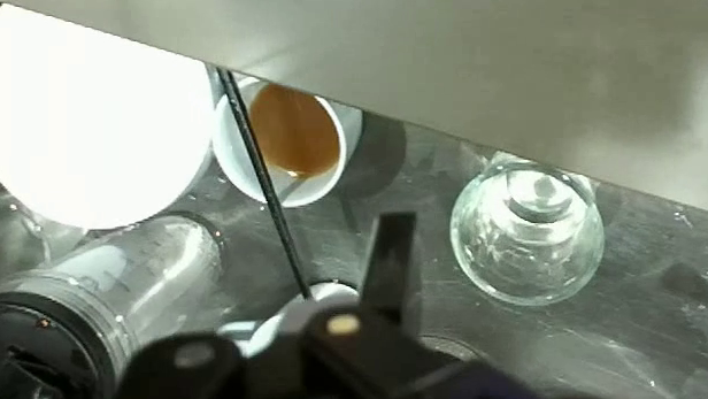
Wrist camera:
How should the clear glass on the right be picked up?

Gently, without squeezing too hard.

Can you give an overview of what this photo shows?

The photo looks down on a shiny grey metal surface holding several cups and containers, some of them white and some clear. A dark gripper reaches in from the bottom edge, and a smooth pale panel covers much of the top. A bright white round shape sits at the upper left.

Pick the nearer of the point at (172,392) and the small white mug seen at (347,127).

point at (172,392)

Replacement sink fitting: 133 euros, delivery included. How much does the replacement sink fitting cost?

The replacement sink fitting costs 133 euros.

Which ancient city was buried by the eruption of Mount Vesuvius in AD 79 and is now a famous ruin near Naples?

The city was Pompeii.

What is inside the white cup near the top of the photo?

There is a brown liquid in the white cup.

